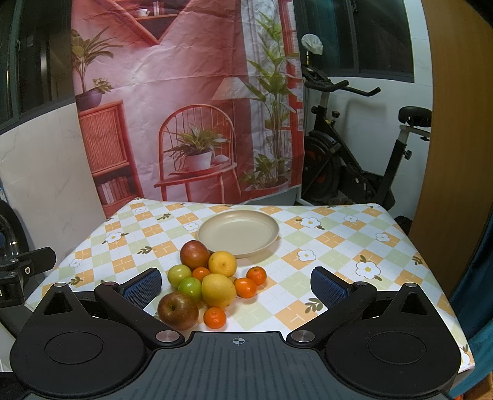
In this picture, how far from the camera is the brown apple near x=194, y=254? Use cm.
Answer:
43.5 cm, roughly.
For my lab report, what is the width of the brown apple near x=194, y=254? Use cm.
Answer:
Close to 5.8 cm.
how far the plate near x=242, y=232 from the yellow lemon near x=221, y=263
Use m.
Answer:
0.175 m
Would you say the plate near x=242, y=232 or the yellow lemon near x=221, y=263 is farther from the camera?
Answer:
The plate is the more distant one.
